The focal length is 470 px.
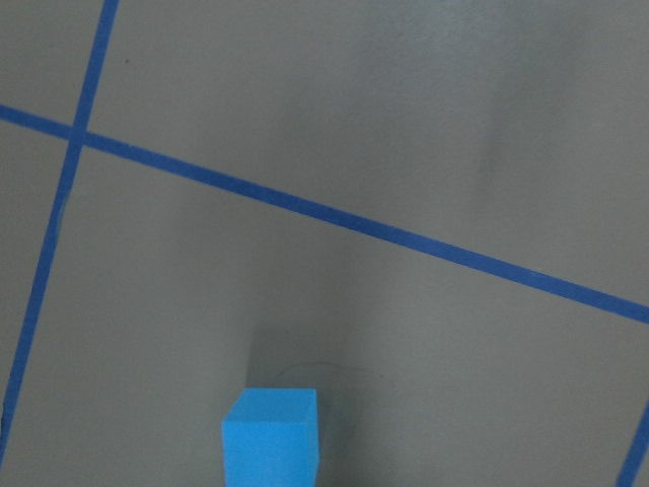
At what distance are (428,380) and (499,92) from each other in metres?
0.192

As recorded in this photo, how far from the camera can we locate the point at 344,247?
310mm

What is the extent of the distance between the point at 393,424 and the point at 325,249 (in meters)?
0.128

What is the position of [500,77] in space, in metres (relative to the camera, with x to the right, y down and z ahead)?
(0.110, -0.103, 0.293)

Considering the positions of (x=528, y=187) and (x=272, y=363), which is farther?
(x=272, y=363)

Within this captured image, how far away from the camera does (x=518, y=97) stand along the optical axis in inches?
11.53

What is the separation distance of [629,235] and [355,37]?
21.4cm

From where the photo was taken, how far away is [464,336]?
308 mm

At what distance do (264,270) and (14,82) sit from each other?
0.216 m

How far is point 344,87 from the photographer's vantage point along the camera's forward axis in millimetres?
302

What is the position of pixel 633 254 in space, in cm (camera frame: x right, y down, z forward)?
(19.5, 0.8, 29.4)

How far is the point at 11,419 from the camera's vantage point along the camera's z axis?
1.114ft

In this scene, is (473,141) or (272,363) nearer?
(473,141)

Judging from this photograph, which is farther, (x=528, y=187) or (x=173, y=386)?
(x=173, y=386)

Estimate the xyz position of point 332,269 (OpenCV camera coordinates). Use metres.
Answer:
(0.005, 0.018, 0.312)

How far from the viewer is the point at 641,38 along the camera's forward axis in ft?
0.933

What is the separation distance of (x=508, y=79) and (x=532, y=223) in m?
0.092

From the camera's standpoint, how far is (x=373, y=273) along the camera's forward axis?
1.016 ft

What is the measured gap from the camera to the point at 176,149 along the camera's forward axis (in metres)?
0.315

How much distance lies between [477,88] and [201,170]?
0.186 meters

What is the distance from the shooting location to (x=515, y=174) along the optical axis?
0.972 ft
